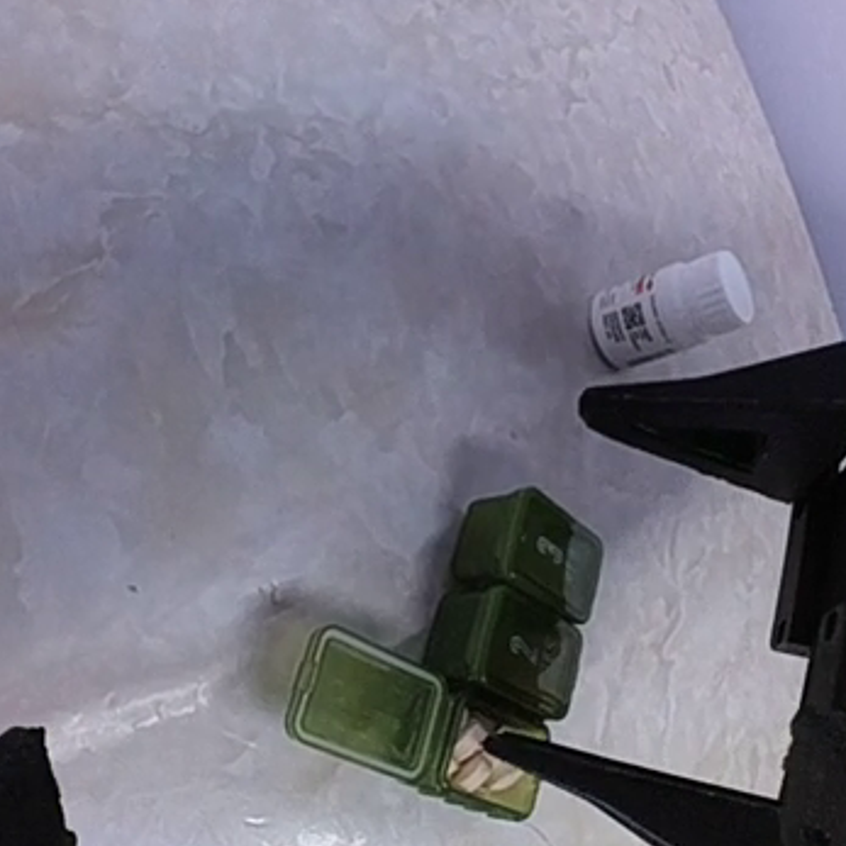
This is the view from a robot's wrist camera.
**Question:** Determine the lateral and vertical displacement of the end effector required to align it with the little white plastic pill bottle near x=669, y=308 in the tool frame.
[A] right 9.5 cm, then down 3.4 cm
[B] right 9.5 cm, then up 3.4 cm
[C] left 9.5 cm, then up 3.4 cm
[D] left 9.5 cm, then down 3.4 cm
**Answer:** [A]

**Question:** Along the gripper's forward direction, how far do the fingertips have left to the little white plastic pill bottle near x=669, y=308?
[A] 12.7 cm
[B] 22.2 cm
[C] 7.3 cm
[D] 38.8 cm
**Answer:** [B]

